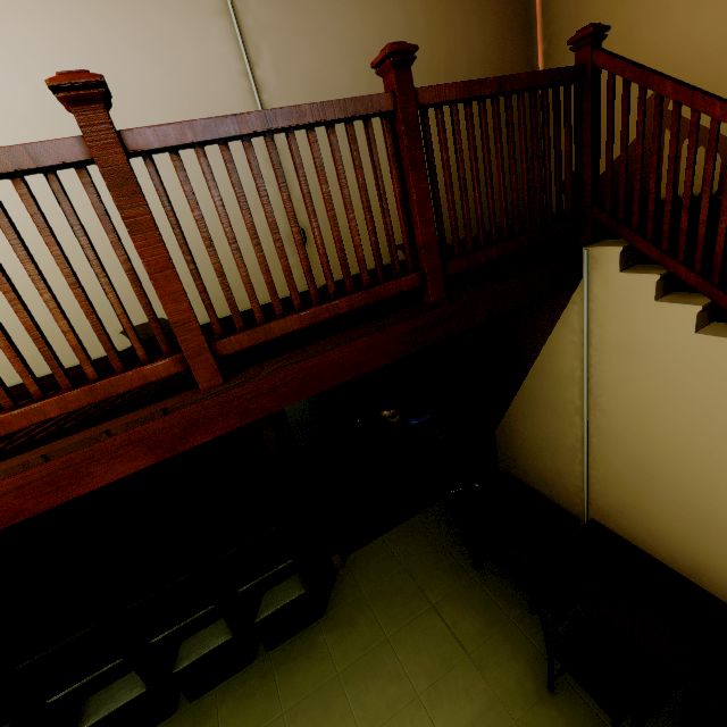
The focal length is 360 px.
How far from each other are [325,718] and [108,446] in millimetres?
2970

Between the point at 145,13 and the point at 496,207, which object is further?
the point at 496,207

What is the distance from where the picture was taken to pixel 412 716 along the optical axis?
2.75m

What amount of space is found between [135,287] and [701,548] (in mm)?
3408

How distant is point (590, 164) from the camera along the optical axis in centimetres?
207

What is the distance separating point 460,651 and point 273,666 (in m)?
1.69

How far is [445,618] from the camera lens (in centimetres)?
332

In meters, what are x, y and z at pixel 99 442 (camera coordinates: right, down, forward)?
(-0.99, 0.30, 1.36)

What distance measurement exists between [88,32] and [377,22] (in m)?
1.96

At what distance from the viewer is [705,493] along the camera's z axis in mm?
2129

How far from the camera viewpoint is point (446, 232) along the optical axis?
3527 mm

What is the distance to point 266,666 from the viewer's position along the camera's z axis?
3316 mm

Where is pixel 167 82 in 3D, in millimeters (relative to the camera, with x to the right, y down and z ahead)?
(-1258, -1805, 2334)

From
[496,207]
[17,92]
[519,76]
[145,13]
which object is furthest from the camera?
[496,207]

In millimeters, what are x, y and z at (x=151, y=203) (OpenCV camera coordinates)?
(-1433, -1080, 2459)

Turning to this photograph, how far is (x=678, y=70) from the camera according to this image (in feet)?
8.73

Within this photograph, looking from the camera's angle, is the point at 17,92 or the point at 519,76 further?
the point at 17,92

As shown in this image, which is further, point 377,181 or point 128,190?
point 377,181

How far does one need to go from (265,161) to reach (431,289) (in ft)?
5.79

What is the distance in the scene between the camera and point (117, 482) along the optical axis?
2754 mm

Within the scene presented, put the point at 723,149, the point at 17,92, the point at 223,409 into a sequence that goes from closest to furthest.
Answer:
the point at 223,409 → the point at 17,92 → the point at 723,149

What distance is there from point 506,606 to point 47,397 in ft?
12.4

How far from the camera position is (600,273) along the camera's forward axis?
86.5 inches
